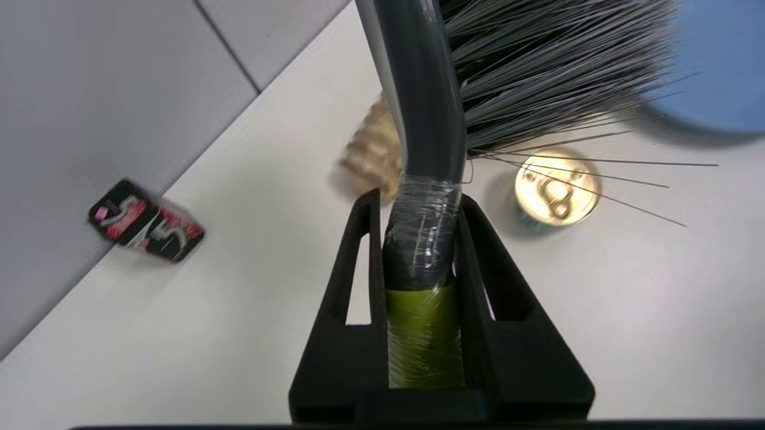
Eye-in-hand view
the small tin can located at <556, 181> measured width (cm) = 6.7
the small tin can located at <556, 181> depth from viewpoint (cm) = 30.7
